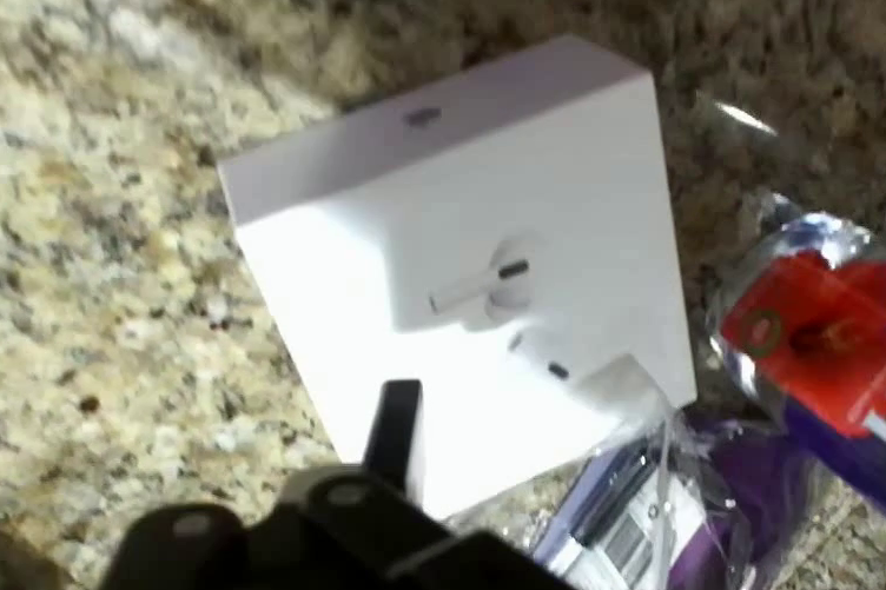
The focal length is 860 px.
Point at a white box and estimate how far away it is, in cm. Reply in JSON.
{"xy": [453, 217], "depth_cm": 19.7}
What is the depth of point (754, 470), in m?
0.296
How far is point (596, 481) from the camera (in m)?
0.313
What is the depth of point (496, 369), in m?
0.220
